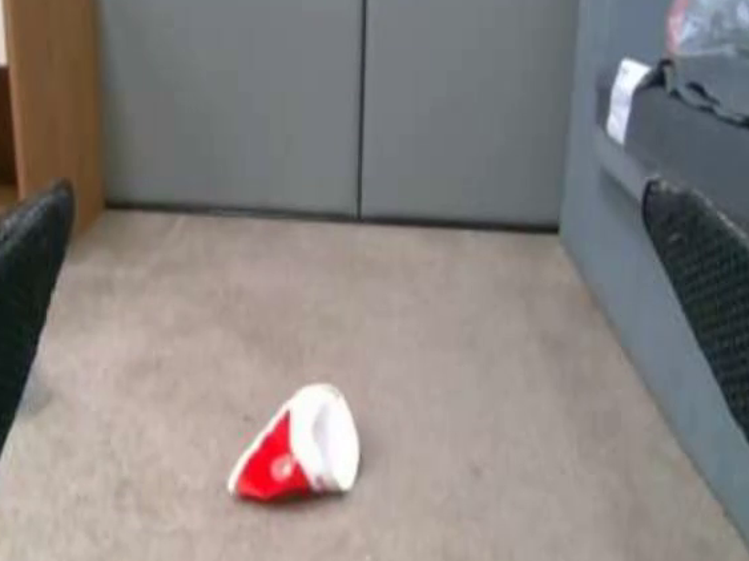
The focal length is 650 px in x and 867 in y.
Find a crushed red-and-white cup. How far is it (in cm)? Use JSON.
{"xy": [299, 463], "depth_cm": 65.9}
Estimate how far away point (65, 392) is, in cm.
81.1
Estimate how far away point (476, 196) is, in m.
1.32
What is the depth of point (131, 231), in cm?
128.4
